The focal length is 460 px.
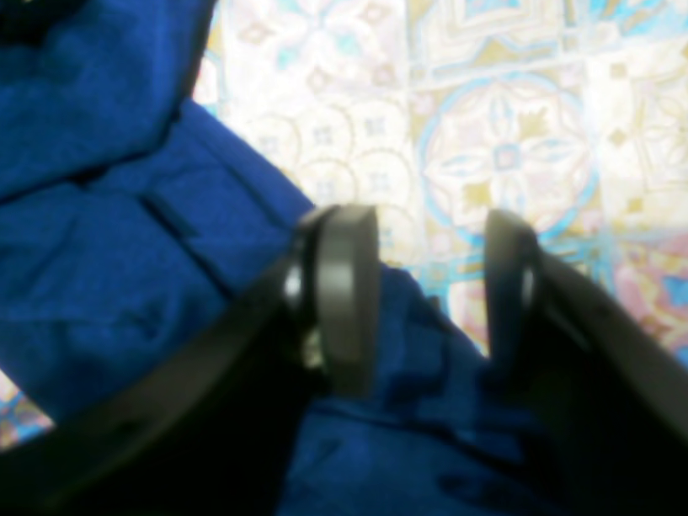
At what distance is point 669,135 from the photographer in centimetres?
19.3

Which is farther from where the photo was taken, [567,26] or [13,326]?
[13,326]

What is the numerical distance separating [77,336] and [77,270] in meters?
0.034

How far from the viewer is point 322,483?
20.2cm

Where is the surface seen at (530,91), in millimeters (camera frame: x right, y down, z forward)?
(90, -81, 213)

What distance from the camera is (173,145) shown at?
25.9cm

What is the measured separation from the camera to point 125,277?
0.791 ft

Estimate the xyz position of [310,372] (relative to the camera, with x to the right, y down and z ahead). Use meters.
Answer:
(-0.006, 0.023, 0.096)

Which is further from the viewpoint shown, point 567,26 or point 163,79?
point 163,79

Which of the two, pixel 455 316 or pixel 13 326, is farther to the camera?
pixel 13 326

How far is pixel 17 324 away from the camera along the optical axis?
0.858 ft

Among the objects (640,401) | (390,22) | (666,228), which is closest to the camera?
(640,401)

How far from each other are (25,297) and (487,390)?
23.6cm

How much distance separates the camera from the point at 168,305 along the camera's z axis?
22.4 centimetres

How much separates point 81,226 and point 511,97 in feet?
0.744

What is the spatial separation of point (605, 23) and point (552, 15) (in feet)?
0.084

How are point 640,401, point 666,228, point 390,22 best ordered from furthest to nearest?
point 390,22 → point 666,228 → point 640,401

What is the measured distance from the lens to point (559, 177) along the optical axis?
0.676 feet

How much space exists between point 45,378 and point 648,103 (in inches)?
12.57

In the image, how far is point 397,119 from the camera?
9.08 inches

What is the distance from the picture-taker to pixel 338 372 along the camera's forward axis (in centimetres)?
9.5

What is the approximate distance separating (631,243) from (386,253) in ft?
0.378

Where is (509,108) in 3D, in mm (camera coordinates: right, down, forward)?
(80, -73, 215)
